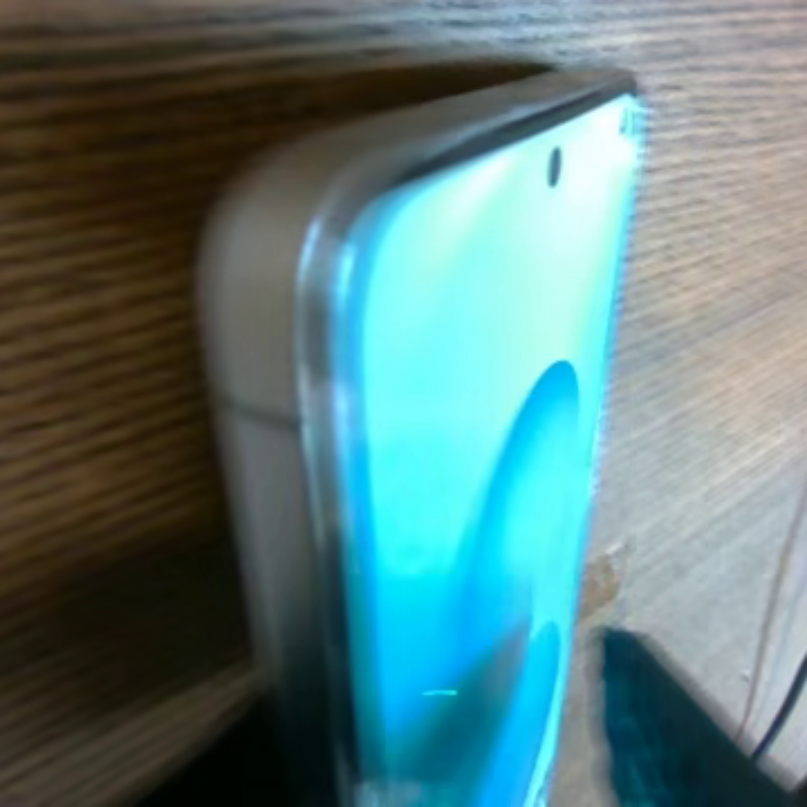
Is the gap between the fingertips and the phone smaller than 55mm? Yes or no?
Yes.
